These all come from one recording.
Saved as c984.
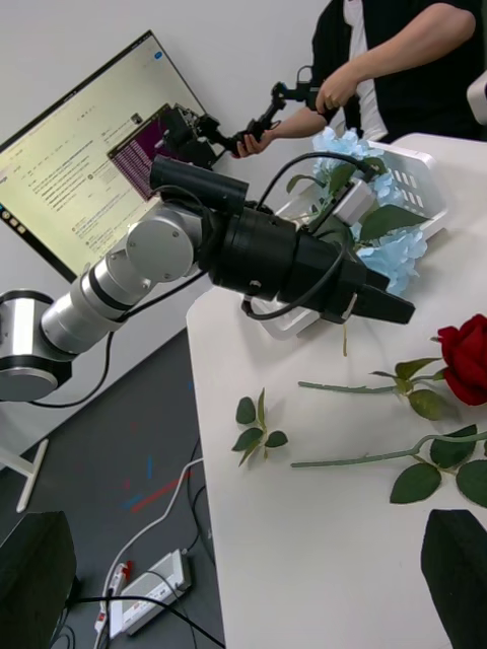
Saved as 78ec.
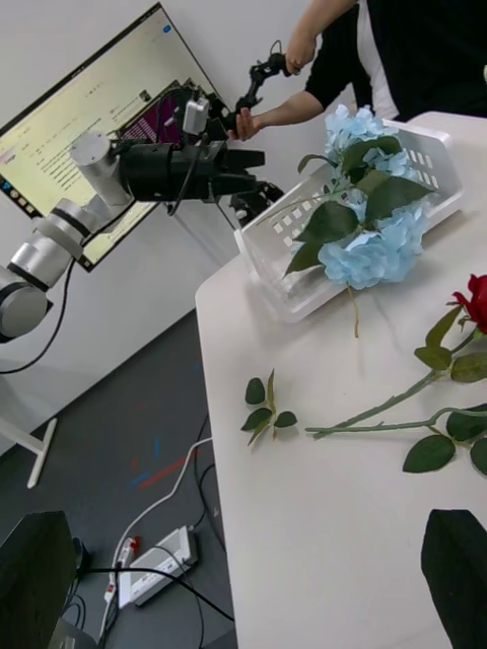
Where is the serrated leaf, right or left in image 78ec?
right
